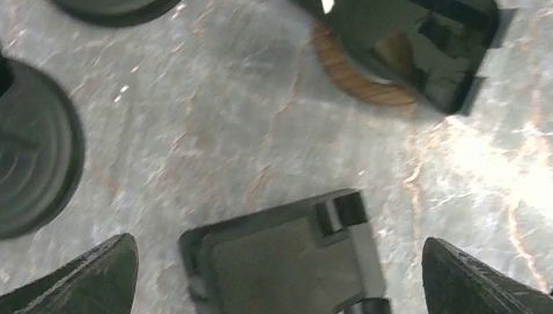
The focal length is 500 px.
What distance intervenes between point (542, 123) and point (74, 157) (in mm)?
286

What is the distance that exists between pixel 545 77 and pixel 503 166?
61mm

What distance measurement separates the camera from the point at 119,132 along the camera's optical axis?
309 millimetres

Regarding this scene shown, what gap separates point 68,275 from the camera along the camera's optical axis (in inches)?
4.34

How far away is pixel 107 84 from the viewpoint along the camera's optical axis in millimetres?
311

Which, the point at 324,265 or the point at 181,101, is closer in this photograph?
the point at 324,265

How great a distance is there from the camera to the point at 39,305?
0.093m

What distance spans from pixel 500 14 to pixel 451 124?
68 millimetres

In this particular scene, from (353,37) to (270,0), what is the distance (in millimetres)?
97

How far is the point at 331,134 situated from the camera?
0.308 m

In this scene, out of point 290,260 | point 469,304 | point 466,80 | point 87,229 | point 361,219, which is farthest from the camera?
point 87,229

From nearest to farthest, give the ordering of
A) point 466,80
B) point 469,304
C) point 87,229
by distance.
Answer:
1. point 469,304
2. point 466,80
3. point 87,229

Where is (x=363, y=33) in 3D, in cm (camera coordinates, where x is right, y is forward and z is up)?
(4.1, 23.7, 5.8)

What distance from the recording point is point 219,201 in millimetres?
306

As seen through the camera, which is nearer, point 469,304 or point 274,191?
point 469,304

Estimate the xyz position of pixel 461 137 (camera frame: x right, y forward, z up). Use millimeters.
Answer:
(114, 308, 12)

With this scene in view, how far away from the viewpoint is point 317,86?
31.0cm

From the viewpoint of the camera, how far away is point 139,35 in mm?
313

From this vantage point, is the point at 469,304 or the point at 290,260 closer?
the point at 469,304

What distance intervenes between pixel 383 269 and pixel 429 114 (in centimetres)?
10.0

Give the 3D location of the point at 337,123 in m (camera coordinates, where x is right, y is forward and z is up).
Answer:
(0.037, 0.309, 0.020)

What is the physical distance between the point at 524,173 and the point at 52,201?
0.286 metres

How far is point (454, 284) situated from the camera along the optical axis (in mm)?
117
